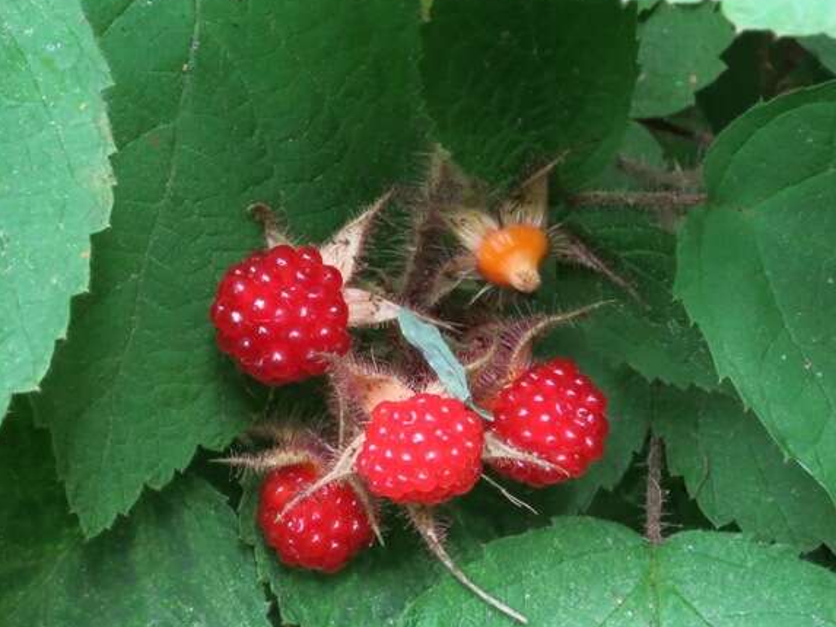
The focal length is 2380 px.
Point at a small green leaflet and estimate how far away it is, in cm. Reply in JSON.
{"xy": [219, 146], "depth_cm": 23.4}
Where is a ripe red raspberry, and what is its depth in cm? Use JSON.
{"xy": [282, 315], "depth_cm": 22.5}
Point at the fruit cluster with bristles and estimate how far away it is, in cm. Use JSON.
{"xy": [399, 385], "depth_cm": 23.1}
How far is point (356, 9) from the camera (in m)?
0.239
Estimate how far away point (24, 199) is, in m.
0.216
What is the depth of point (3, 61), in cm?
21.9
